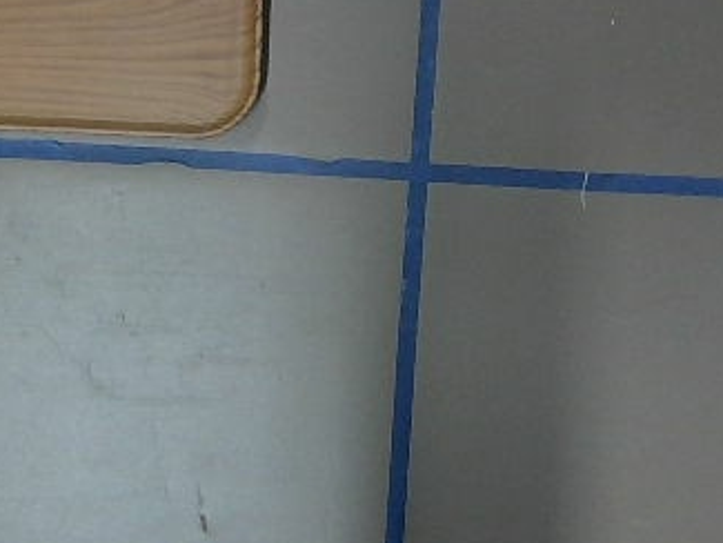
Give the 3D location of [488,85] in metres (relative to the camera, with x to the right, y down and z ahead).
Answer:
(0.066, -0.098, 0.542)

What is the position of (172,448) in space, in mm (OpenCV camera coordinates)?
(-101, 94, 548)

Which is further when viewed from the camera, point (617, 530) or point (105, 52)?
point (617, 530)

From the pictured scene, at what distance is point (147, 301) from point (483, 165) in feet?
0.63

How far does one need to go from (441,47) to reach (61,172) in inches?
8.28

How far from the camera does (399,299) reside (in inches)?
21.62

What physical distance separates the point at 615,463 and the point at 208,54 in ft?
1.00

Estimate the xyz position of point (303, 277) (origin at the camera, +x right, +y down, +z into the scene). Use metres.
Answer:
(-0.031, 0.003, 0.544)

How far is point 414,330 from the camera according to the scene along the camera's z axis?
55.1 cm

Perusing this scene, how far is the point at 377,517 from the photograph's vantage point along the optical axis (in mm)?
559

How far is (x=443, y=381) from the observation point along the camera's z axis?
55.5 centimetres

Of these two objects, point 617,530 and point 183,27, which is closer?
point 183,27

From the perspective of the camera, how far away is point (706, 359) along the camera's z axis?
56.3 cm

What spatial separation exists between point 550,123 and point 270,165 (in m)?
0.15

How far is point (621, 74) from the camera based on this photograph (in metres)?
0.55

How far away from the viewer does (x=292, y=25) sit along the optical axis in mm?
531

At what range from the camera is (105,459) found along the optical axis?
1.792 ft

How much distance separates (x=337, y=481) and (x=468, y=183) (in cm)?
17.3

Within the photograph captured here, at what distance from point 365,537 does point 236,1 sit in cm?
29.2

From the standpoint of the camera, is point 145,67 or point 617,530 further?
point 617,530

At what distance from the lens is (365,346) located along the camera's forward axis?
1.805ft
